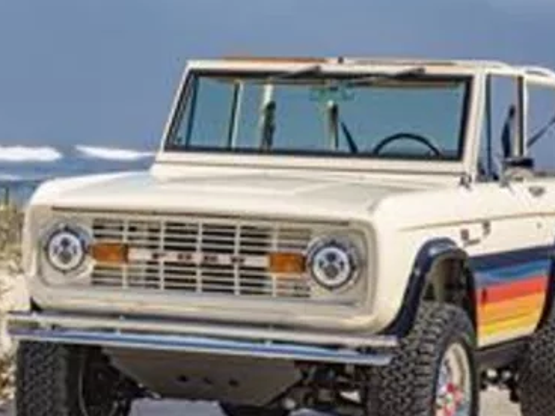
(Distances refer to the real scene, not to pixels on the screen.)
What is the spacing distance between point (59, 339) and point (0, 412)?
3.32 metres

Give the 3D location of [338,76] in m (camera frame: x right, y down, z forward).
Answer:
(0.36, -0.78, 11.57)

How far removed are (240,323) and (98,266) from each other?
32.7 inches

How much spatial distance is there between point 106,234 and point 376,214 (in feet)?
4.75

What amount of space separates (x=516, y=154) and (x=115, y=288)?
301 centimetres

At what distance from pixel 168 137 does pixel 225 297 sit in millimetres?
2137

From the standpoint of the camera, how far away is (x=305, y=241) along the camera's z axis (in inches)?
381

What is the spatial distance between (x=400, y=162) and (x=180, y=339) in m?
2.08

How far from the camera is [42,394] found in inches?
413

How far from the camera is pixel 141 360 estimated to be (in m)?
10.3

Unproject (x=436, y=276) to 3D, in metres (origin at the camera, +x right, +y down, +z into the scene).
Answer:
(0.84, 0.36, 10.41)

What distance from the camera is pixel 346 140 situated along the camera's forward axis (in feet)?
37.6

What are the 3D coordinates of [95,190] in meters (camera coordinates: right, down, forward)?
(-0.95, -0.09, 10.24)

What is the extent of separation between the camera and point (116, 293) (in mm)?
9977

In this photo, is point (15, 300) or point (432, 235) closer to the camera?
point (432, 235)

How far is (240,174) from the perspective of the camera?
11.3 metres

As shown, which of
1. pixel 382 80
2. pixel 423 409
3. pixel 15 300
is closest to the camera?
pixel 423 409

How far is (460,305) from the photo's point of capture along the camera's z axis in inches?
420

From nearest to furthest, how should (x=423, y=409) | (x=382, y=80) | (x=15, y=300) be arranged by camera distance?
(x=423, y=409) → (x=382, y=80) → (x=15, y=300)

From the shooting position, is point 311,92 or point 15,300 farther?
point 15,300

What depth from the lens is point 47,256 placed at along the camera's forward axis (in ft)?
33.3

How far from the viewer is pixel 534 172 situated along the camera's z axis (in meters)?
12.2
